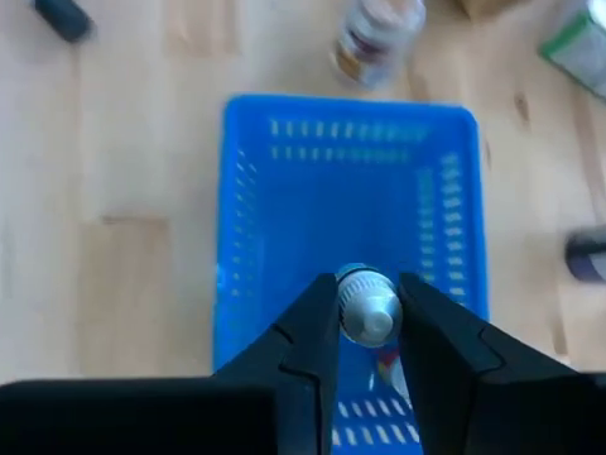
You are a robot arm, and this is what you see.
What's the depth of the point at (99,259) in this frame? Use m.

Looks like 0.219 m.

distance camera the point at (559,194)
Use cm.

23.9 cm.

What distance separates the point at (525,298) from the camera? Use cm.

Maybe 22.9 cm.

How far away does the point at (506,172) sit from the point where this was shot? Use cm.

23.9 cm from the camera.

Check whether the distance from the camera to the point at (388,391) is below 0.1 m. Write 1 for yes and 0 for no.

0

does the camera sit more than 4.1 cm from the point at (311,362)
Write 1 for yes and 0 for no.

1

